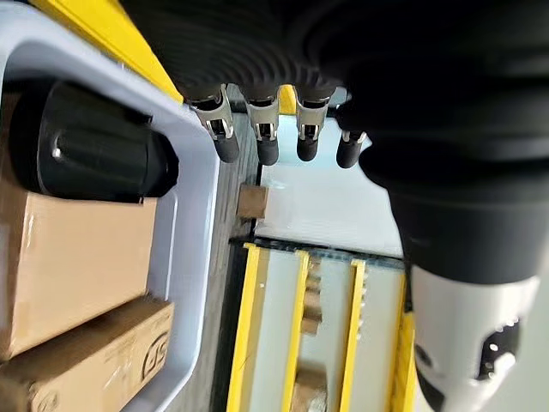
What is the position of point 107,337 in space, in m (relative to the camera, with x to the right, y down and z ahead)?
(-0.219, 0.148, 0.343)

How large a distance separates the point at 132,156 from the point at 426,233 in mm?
379

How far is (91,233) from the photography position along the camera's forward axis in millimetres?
326

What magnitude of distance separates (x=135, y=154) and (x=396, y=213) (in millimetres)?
375

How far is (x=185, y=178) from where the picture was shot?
1.536 ft

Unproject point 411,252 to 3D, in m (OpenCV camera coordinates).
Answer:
(0.034, 0.008, 0.070)

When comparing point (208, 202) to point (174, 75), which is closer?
point (174, 75)

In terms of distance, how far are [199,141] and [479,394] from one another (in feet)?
1.547

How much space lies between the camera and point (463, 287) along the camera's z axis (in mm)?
61

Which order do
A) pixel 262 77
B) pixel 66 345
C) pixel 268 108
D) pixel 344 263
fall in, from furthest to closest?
pixel 344 263 → pixel 66 345 → pixel 268 108 → pixel 262 77

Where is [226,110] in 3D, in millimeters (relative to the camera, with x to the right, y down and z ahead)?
(-27, -56, 135)

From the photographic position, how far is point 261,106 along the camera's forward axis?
0.143 meters

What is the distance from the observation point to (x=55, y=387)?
268 millimetres

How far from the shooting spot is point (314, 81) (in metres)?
0.088

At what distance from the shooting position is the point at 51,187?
26.1 centimetres

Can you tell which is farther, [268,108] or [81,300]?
[81,300]

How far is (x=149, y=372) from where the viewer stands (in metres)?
0.431

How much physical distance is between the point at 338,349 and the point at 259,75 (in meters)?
1.549

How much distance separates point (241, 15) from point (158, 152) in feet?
1.264

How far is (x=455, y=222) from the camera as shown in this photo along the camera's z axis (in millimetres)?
57

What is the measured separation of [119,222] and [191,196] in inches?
5.06

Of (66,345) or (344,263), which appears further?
(344,263)

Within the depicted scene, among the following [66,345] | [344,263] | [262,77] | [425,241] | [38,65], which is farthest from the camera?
[344,263]
